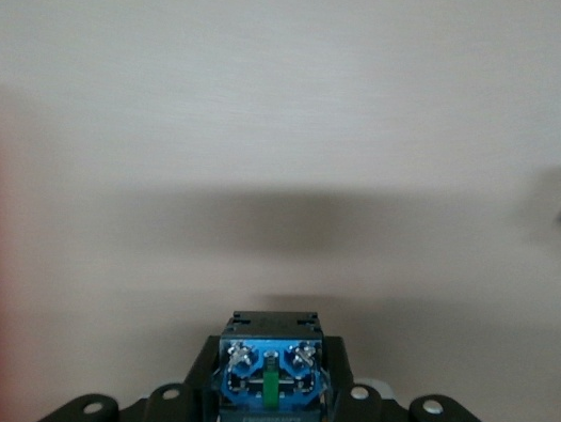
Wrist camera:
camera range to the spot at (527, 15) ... 17.7 centimeters.
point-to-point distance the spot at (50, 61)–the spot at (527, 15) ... 21.3 centimeters.
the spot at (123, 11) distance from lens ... 18.1 centimeters.
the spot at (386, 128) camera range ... 18.7 centimeters.
